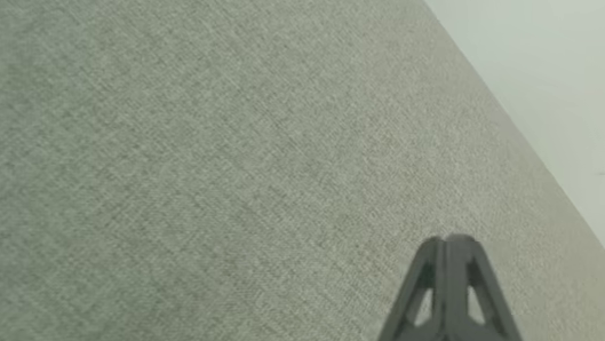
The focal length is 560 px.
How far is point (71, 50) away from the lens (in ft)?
0.725

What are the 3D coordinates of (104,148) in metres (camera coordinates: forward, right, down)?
(0.206, -0.064, -0.007)

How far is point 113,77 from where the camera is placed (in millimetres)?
226

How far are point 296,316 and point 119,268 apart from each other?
0.214 ft

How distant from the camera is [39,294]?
0.169m

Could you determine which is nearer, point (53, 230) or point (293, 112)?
point (53, 230)

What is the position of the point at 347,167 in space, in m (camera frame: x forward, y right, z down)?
(0.287, 0.023, -0.002)

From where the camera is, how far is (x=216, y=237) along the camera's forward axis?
0.700ft

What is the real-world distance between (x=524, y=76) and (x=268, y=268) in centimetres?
46.3

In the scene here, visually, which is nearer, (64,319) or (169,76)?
(64,319)

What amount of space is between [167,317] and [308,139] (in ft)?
0.396

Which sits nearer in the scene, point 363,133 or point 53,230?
point 53,230

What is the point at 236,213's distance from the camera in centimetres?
22.5

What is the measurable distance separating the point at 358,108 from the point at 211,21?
9.3cm

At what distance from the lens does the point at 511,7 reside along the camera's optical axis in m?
0.561

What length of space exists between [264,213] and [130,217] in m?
0.054

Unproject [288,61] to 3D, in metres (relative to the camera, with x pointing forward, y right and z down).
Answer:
(0.306, -0.005, -0.056)

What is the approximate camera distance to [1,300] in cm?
16.3

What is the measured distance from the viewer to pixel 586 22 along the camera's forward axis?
53.8 centimetres

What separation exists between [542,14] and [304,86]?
1.202 ft

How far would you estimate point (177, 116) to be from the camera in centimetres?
23.4
